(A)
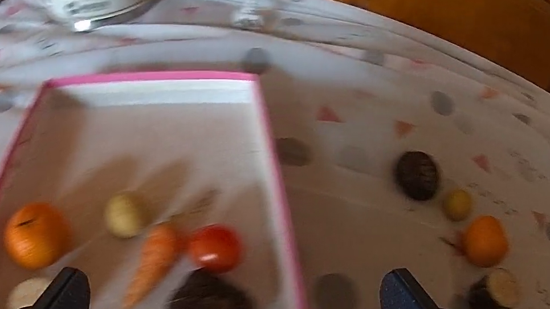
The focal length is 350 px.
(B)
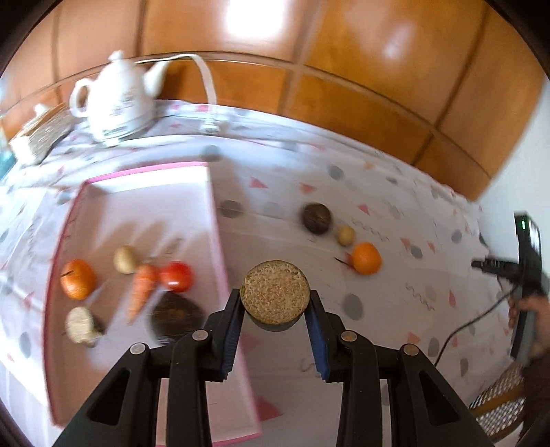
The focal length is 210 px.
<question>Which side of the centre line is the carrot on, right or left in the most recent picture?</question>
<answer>Left</answer>
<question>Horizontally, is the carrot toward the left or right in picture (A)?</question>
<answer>Left</answer>
